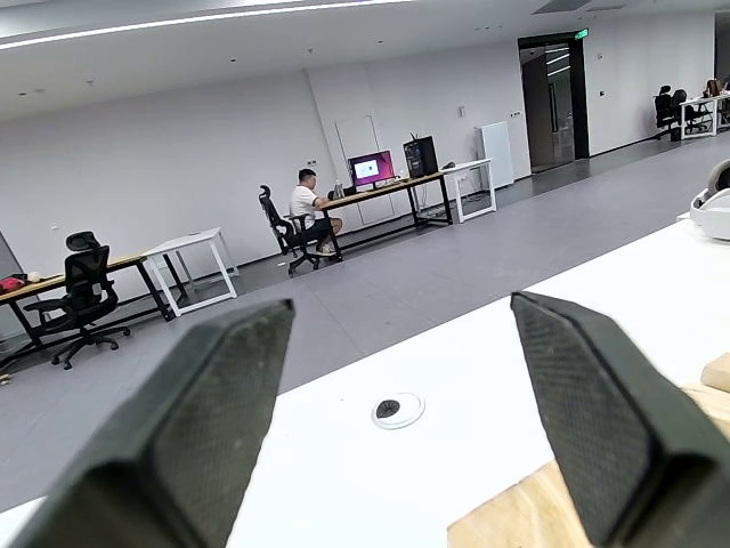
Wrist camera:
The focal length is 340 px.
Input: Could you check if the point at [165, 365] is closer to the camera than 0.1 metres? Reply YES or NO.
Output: YES.
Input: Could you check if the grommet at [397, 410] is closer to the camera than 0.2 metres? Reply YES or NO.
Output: NO.
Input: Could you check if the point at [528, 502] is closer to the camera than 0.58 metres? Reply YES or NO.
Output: YES.
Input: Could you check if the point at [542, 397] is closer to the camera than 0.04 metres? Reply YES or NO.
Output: NO.
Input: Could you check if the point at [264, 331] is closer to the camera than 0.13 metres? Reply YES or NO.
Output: YES.
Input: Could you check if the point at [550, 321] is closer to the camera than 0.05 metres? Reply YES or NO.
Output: NO.
